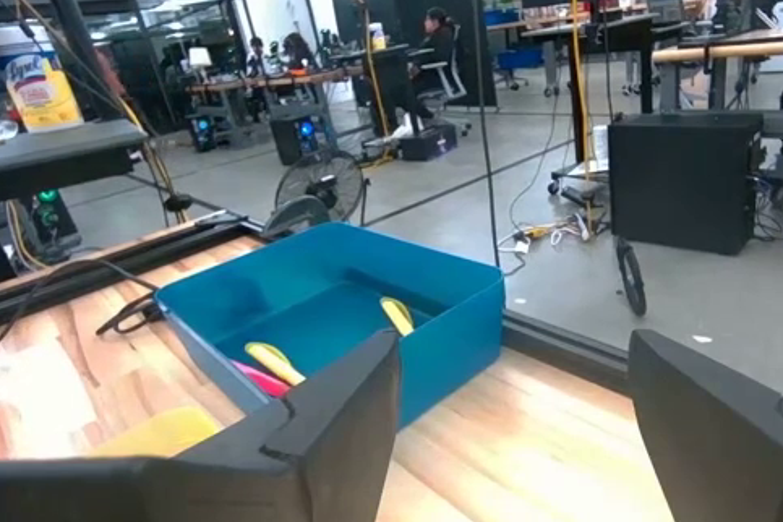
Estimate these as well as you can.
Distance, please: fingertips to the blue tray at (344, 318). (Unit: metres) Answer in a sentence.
I'd put it at 0.415 m.
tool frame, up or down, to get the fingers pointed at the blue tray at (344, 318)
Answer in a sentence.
It's down.
